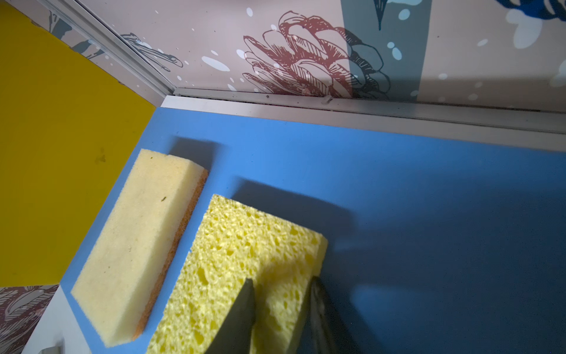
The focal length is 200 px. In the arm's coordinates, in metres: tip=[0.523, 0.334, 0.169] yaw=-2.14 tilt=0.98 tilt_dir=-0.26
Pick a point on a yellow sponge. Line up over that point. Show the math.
Yellow sponge: at (239, 245)
Where the gripper would land: (280, 287)
Offset right in the image ≈ -0.020 m
Offset up in the image ≈ 0.018 m
Image right, in the arm's axes = (cos(yaw), sin(yaw)) = (cos(-2.14), sin(-2.14)) = (-0.539, -0.842)
Image up, in the arm's axes = (-sin(yaw), cos(yaw)) = (0.842, -0.539)
Move = offset right · image right + offset up · image up = -0.020 · (-0.539, -0.842) + 0.018 · (0.842, -0.539) = (0.026, 0.007) m
Target = tip + move = (0.523, 0.334) + (0.026, 0.007) = (0.549, 0.341) m
Distance to move = √(0.026² + 0.007²) = 0.027 m
Lined up already (within 0.02 m)? 0.027 ≥ 0.02, so no
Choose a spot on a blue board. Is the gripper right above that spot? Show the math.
Blue board: at (398, 183)
Where the gripper would land: (280, 287)
Offset right in the image ≈ 0.061 m
Offset up in the image ≈ 0.042 m
Image right, in the arm's axes = (cos(yaw), sin(yaw)) = (cos(-2.14), sin(-2.14)) = (-0.539, -0.842)
Image up, in the arm's axes = (-sin(yaw), cos(yaw)) = (0.842, -0.539)
Move = offset right · image right + offset up · image up = 0.061 · (-0.539, -0.842) + 0.042 · (0.842, -0.539) = (0.002, -0.074) m
Target = tip + move = (0.523, 0.334) + (0.002, -0.074) = (0.525, 0.260) m
Distance to move = √(0.002² + (-0.074)²) = 0.074 m
Lined up (within 0.02 m)? 0.074 ≥ 0.02, so no
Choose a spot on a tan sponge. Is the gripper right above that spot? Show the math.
Tan sponge: at (144, 233)
Where the gripper would land: (280, 287)
Offset right in the image ≈ -0.100 m
Offset up in the image ≈ 0.031 m
Image right, in the arm's axes = (cos(yaw), sin(yaw)) = (cos(-2.14), sin(-2.14)) = (-0.539, -0.842)
Image up, in the arm's axes = (-sin(yaw), cos(yaw)) = (0.842, -0.539)
Move = offset right · image right + offset up · image up = -0.100 · (-0.539, -0.842) + 0.031 · (0.842, -0.539) = (0.080, 0.067) m
Target = tip + move = (0.523, 0.334) + (0.080, 0.067) = (0.603, 0.401) m
Distance to move = √(0.080² + 0.067²) = 0.104 m
Lined up (within 0.02 m)? 0.104 ≥ 0.02, so no
